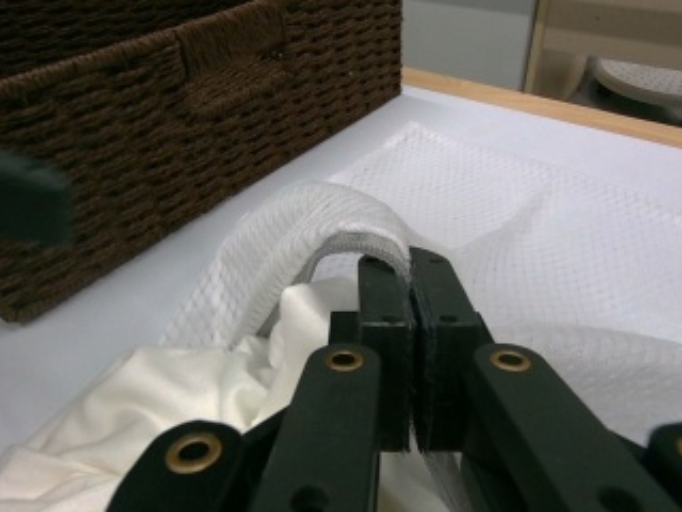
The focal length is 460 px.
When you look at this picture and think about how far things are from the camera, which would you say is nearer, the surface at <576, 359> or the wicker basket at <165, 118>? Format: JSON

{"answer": "surface at <576, 359>"}

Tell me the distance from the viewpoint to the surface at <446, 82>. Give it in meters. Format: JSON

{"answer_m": 0.483}

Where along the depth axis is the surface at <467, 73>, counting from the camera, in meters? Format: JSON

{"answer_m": 1.460}

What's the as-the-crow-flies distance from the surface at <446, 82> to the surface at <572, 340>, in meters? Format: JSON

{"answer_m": 0.347}

